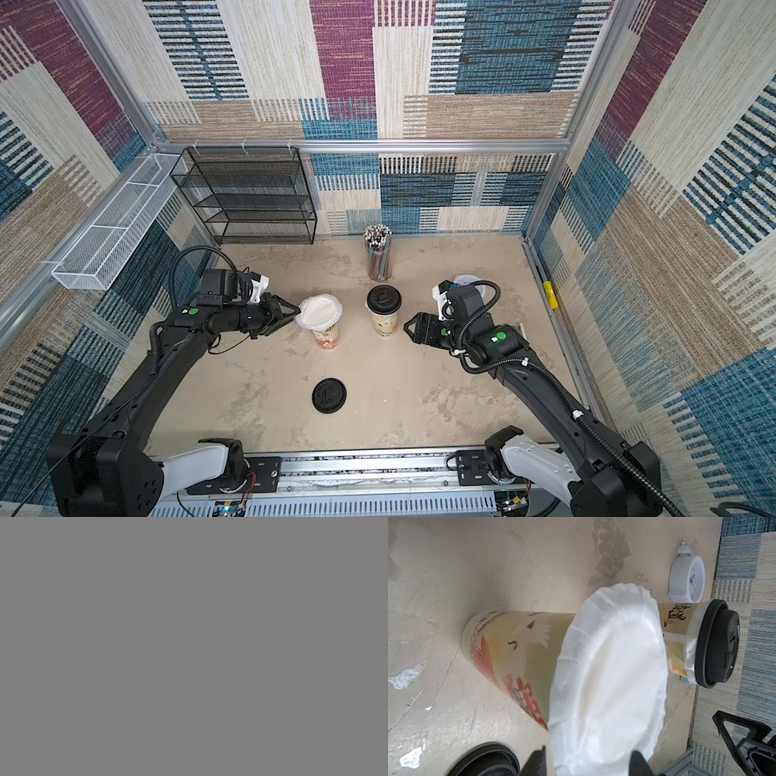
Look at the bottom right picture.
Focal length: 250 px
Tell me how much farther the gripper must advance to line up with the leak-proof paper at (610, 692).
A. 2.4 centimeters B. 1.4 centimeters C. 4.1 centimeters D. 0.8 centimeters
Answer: C. 4.1 centimeters
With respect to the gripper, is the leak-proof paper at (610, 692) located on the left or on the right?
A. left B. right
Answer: B. right
